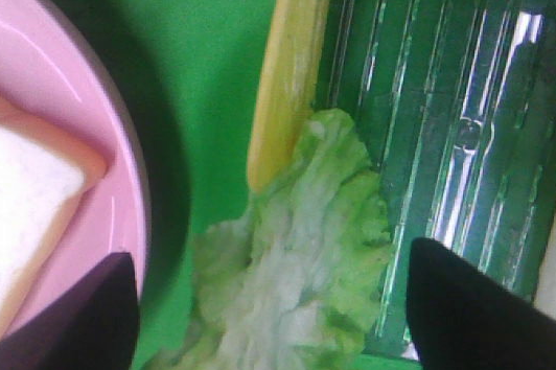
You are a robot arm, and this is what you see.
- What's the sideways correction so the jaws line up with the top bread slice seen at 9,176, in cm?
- 8.9 cm to the left, more or less.
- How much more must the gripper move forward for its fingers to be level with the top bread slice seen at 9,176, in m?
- Roughly 0.072 m.
